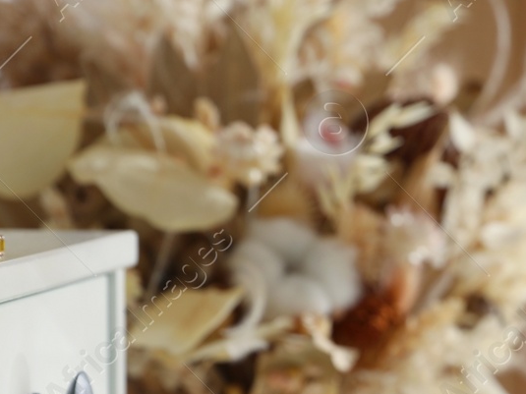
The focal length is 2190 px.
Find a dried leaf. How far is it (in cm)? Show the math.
Pixel: (154, 188)
Endpoints: (73, 157), (230, 215)
Size in the image = √((230 − 73)² + (215 − 157)²) = 167 px
True size ≈ 5.9 cm
Distance = focal length × true size ÷ size in the image = 2190 × 5.9 ÷ 167 = 77.4 cm
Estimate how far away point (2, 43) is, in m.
0.80
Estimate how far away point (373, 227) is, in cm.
79.1
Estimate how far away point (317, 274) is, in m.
0.78
